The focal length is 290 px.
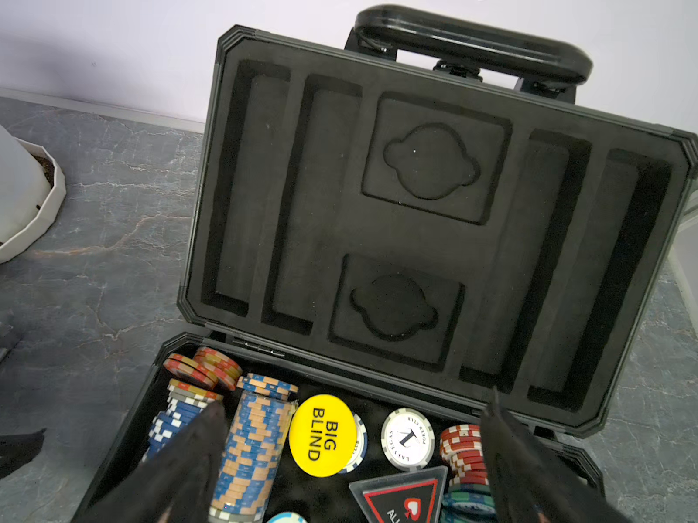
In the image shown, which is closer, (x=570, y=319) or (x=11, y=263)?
(x=570, y=319)

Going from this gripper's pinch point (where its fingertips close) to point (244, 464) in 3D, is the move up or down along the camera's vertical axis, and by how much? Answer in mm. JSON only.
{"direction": "down", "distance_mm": 72}

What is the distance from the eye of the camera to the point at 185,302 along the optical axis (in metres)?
0.23

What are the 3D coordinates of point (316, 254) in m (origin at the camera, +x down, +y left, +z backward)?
(-0.005, 0.024, -0.218)

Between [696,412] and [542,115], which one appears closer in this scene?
[542,115]

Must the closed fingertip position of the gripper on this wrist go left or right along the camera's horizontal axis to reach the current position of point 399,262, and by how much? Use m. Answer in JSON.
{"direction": "right", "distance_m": 0.034}

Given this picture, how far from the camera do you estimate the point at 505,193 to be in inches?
7.55

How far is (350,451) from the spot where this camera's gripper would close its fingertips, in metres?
0.14

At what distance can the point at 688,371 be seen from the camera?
0.958 feet

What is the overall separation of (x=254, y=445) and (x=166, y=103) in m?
0.41

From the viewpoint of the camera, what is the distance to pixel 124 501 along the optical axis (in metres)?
0.06

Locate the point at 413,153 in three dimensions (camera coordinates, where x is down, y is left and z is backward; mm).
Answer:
(-68, -43, -196)

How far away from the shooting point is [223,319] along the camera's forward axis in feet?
0.73

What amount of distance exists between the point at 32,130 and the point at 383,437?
52.4cm

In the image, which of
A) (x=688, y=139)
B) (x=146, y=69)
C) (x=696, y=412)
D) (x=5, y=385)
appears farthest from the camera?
(x=146, y=69)

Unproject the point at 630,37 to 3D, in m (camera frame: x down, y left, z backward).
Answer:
(-0.193, -0.260, -0.264)

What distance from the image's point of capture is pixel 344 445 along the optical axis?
21.3 centimetres

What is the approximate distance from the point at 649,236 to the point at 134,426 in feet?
1.18

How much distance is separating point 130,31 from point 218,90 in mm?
235

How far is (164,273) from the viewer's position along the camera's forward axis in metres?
0.30

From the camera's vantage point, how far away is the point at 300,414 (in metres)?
0.22

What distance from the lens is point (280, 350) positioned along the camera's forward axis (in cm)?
21.9

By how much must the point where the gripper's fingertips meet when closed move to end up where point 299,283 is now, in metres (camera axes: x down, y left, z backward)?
(-0.034, 0.039, -0.126)

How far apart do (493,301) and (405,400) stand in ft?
0.30

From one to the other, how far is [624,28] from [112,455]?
51.4cm

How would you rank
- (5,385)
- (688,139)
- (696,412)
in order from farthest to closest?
(696,412) → (5,385) → (688,139)
